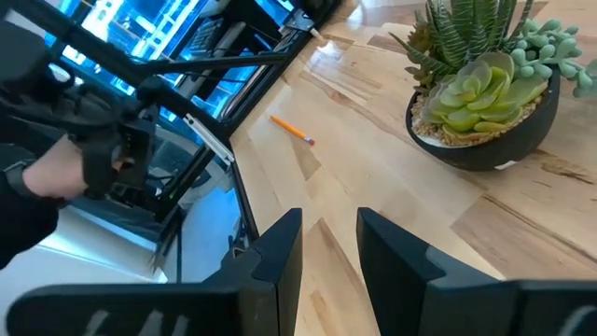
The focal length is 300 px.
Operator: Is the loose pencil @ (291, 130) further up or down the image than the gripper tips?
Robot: Up
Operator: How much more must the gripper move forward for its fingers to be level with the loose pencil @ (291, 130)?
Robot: 40.6 cm
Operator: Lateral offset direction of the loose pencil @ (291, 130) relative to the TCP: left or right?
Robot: Left
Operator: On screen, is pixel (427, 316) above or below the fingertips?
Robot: Below
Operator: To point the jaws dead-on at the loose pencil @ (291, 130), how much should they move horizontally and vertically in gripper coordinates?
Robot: Left 3.2 cm and down 6.3 cm
